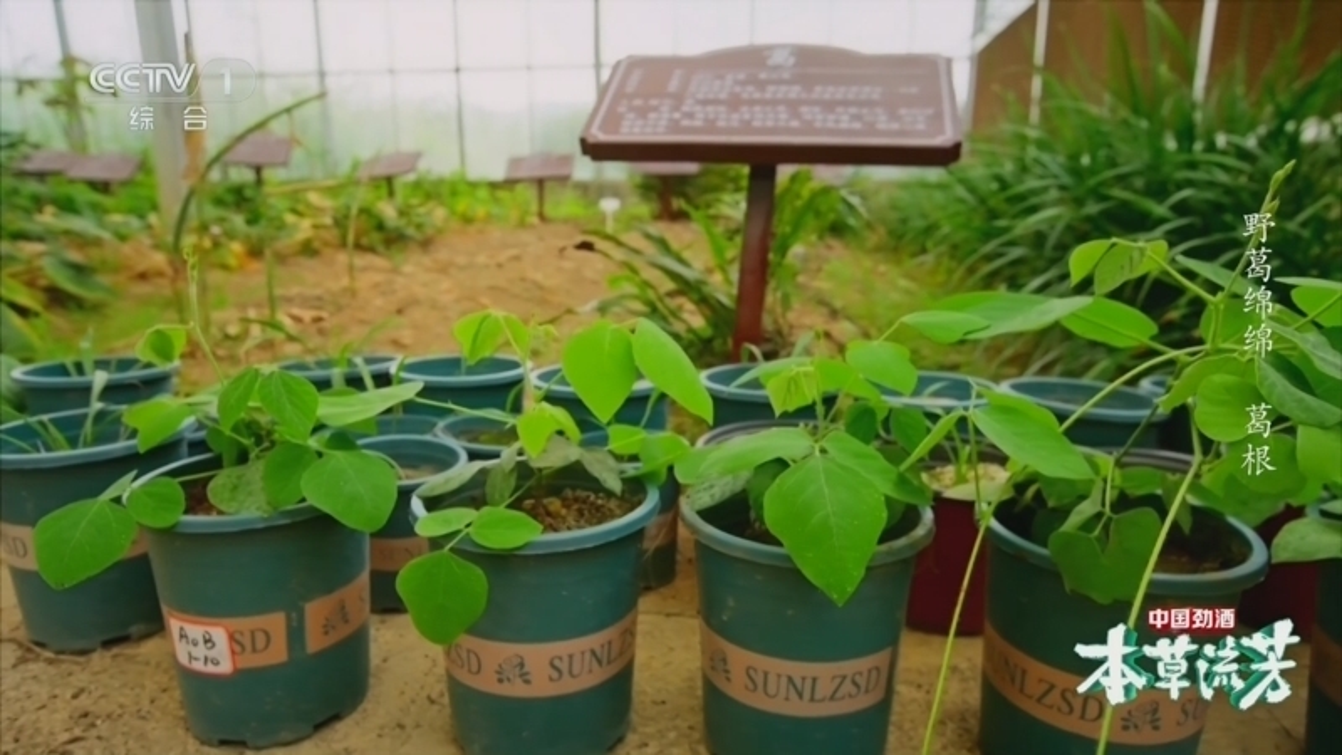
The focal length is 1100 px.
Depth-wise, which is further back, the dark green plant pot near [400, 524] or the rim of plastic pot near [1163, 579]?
the dark green plant pot

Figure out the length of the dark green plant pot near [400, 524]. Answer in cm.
~19 cm

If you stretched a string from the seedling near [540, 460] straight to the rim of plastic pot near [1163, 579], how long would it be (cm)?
~44 cm

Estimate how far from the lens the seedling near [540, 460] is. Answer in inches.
~32 in

